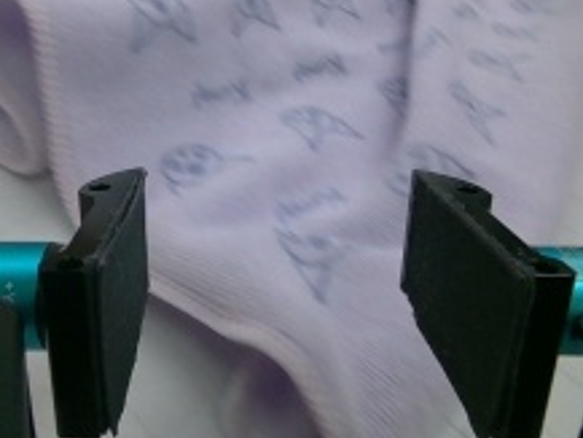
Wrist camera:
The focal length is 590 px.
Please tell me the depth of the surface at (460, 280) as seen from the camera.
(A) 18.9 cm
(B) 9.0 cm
B
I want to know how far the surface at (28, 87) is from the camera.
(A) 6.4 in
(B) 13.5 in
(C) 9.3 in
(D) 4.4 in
A
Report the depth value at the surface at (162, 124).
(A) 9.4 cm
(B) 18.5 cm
B
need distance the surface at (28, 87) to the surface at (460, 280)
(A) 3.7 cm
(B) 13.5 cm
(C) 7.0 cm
B
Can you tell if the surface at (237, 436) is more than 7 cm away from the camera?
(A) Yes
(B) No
A
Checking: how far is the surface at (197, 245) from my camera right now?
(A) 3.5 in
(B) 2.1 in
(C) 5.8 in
C
